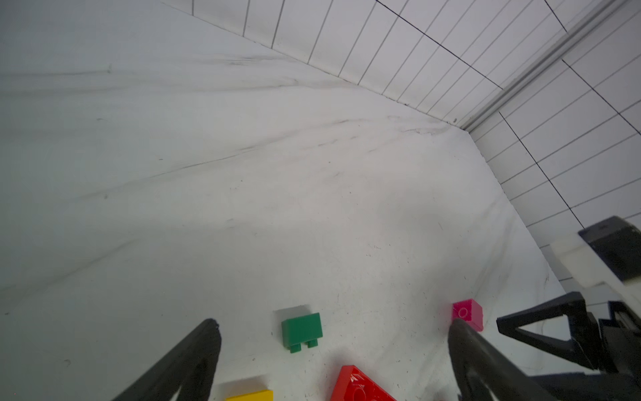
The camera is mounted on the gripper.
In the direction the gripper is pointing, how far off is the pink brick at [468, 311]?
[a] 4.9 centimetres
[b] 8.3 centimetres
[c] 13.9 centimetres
c
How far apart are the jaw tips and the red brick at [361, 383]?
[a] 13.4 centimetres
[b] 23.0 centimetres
a
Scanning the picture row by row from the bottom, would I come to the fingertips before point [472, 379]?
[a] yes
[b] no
b
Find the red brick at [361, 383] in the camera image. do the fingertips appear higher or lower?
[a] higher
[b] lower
a
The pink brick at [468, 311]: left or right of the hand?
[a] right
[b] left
a
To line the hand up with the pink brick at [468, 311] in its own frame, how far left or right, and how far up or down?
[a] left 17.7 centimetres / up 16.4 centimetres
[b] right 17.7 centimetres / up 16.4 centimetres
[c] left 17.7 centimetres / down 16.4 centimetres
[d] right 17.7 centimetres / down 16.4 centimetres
d
